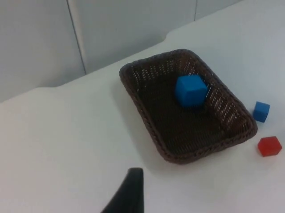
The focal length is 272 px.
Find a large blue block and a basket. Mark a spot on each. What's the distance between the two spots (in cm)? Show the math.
Large blue block: pixel (190, 89), depth ~ 56.8 cm
Basket: pixel (186, 107), depth ~ 60.3 cm
Offset across the image ~ 3.6 cm
Depth offset = 60.3 - 56.8 = 3.5 cm
Distance = sqrt(offset across the image**2 + depth offset**2) = sqrt(3.6**2 + 3.5**2) = 5.0 cm
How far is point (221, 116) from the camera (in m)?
0.572
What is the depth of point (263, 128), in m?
0.581
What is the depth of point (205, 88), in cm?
57.5
